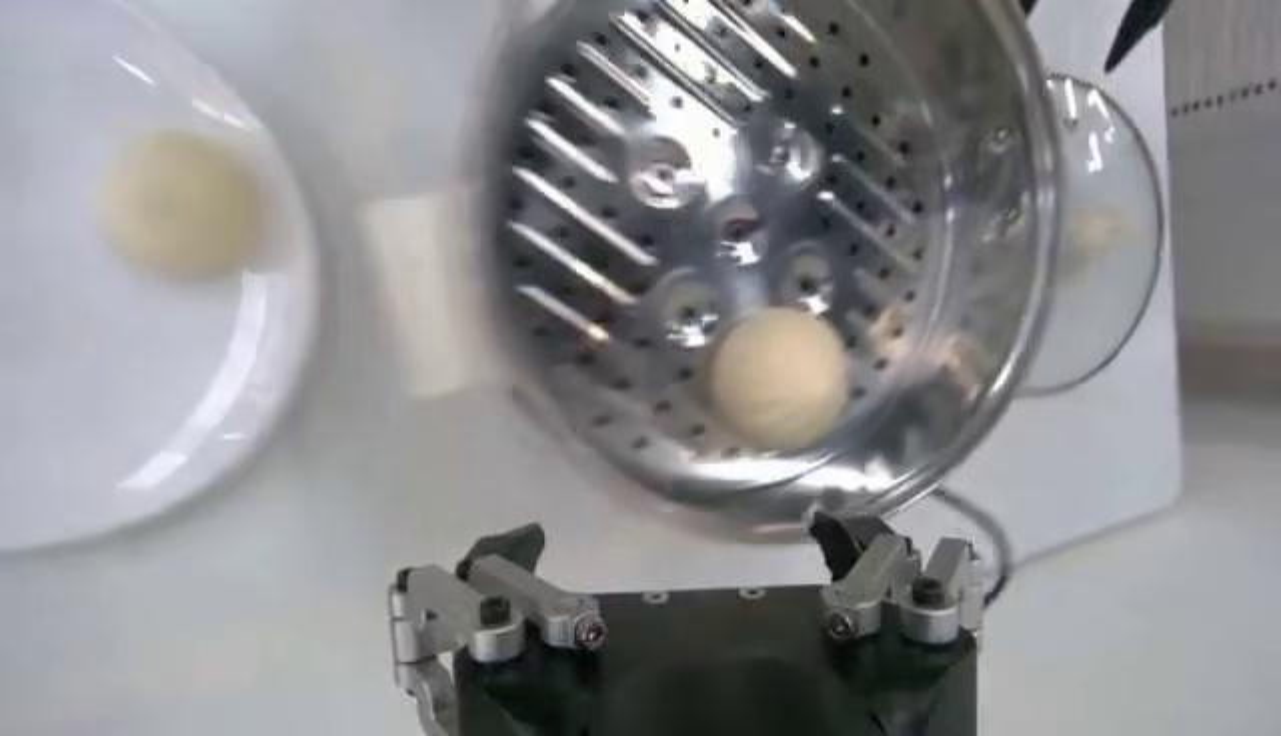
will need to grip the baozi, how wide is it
3.1 inches
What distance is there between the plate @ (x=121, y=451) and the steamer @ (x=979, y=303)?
20.5 inches
